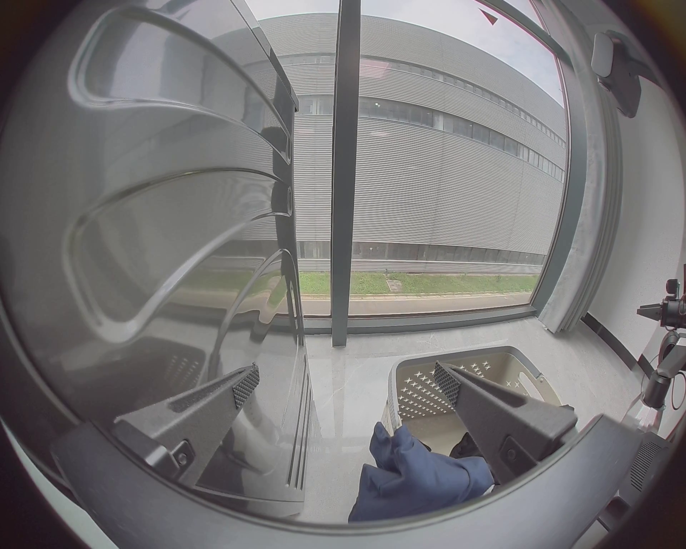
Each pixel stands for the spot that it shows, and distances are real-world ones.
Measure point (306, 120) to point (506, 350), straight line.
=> 94.8 cm
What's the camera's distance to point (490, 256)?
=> 85.5 cm
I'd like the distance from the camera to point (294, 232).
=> 33.8 cm
